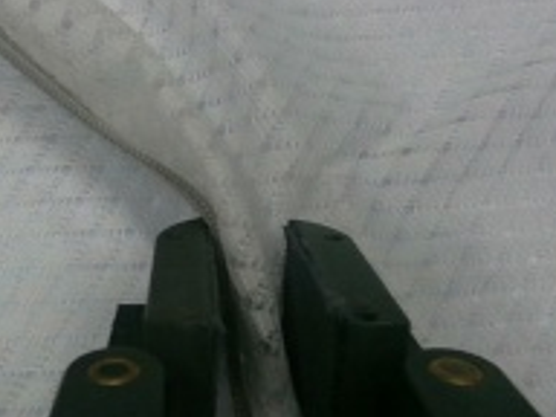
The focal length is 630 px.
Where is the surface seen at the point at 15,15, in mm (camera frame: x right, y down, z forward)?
(-45, -33, 104)

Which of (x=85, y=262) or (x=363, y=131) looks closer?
(x=85, y=262)

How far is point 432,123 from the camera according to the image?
0.122m

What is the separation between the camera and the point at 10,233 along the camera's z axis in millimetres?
106

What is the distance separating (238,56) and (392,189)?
0.118 feet

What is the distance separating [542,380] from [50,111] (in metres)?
0.094

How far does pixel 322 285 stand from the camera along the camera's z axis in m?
0.075

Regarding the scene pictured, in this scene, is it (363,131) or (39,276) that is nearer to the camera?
(39,276)

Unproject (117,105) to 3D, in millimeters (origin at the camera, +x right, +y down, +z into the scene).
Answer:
(-27, -17, 102)

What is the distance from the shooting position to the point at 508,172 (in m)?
0.121

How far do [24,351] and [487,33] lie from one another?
10.5 cm

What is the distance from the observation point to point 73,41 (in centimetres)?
10.3

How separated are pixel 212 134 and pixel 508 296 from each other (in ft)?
0.188

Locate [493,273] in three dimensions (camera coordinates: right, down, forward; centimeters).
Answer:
(3.7, 1.1, 11.4)

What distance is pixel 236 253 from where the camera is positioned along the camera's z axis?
0.096 meters

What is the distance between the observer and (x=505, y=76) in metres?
0.127

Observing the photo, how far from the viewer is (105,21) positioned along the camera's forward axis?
0.347ft

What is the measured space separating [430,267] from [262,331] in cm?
3.5

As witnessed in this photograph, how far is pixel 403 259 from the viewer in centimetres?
11.2

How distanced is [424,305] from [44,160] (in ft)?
0.223
